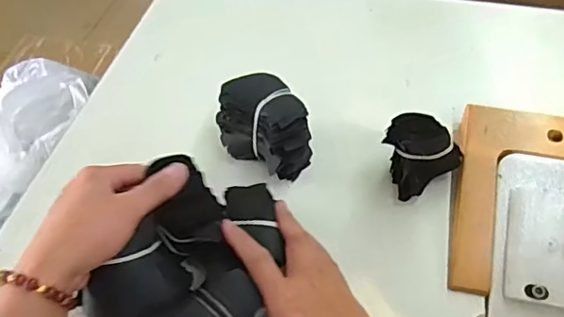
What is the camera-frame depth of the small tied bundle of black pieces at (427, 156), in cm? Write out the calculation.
Edges: (394, 116), (426, 187)
Actual size across the view ≈ 7.1 cm
Size in pixels = sqrt((426 - 394)^2 + (187 - 116)^2) = 78 px
Focal length ≈ 530 px
Distance = focal length * actual size / size in pixels = 530 * 7.1 / 78 = 48.2 cm
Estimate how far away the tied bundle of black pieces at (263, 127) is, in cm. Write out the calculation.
Edges: (271, 74), (272, 175)
Actual size across the view ≈ 9.6 cm
Size in pixels = sqrt((272 - 271)^2 + (175 - 74)^2) = 101 px
Distance = focal length * actual size / size in pixels = 530 * 9.6 / 101 = 50.4 cm
